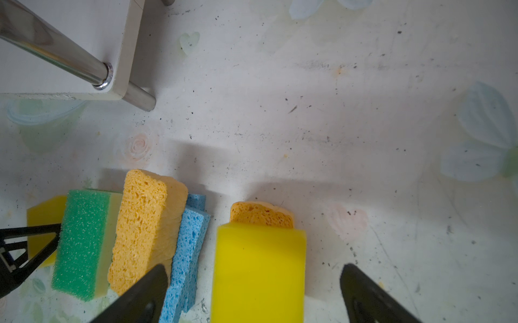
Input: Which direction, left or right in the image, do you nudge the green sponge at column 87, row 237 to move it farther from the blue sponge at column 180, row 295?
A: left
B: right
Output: A
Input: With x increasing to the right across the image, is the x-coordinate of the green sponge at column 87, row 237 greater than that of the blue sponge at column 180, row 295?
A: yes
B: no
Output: B
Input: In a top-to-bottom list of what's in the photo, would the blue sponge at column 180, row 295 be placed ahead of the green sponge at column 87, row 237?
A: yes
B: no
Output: B
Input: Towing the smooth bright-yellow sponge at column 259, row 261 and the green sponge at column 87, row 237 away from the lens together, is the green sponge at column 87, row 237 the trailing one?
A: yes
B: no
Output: B
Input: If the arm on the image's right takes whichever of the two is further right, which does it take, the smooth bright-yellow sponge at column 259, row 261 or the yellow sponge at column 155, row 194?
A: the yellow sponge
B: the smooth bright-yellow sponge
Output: B
